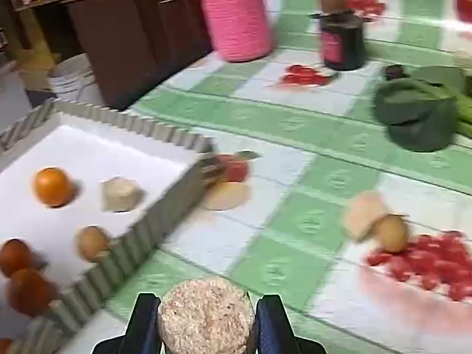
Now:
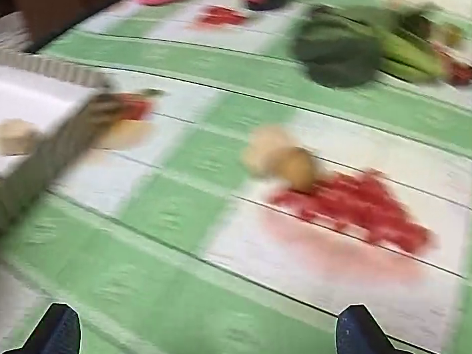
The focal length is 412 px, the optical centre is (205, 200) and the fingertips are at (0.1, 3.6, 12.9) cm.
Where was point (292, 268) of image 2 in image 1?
[389, 323]
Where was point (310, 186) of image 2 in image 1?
[401, 248]
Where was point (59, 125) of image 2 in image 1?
[167, 187]
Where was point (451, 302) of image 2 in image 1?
out of view
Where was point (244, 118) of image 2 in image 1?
[334, 181]
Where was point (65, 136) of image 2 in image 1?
[172, 197]
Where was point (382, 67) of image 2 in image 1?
[457, 129]
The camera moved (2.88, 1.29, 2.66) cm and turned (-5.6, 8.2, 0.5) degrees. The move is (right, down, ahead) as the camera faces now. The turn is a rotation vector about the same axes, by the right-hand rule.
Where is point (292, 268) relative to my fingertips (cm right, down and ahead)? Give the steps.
Same point in image 1: (389, 323)
Lens distortion: too large to triangulate
Depth by eye ≈ 20.1 cm
Right of the camera = (x − centre x) × depth ÷ focal length = (292 − 205) × 20.1 ÷ 412 = 4.2 cm
Down from the camera = (y − centre y) × depth ÷ focal length = (268 − 200) × 20.1 ÷ 412 = 3.3 cm
Offset = (right, down, depth) − fingertips = (4.2, 3.3, 20.1) − (0.1, 3.6, 12.9) = (4.1, -0.3, 7.2) cm
Would the fingertips close on that exact spot? no
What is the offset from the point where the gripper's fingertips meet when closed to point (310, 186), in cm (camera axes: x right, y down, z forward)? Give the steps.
Same point in image 1: (401, 248)
Lens distortion: too large to triangulate
Depth by eye ≈ 22.3 cm
Right of the camera = (x − centre x) × depth ÷ focal length = (310 − 205) × 22.3 ÷ 412 = 5.7 cm
Down from the camera = (y − centre y) × depth ÷ focal length = (186 − 200) × 22.3 ÷ 412 = -0.8 cm
Offset = (right, down, depth) − fingertips = (5.7, -0.8, 22.3) − (0.1, 3.6, 12.9) = (5.6, -4.4, 9.4) cm
Would the fingertips close on that exact spot? no
